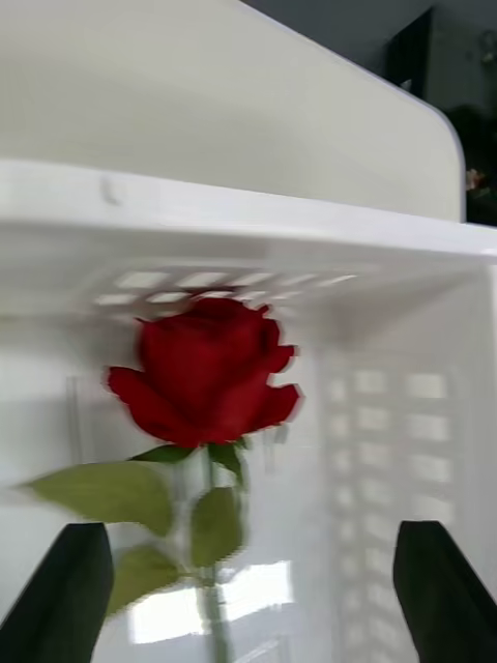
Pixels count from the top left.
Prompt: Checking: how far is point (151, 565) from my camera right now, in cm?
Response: 20.1 cm

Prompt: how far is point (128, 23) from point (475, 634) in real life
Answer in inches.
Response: 11.6 in

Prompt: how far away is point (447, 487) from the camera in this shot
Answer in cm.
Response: 24.0 cm

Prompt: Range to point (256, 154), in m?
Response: 0.269 m

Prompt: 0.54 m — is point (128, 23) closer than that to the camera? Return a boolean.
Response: true

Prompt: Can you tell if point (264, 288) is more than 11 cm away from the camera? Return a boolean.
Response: true

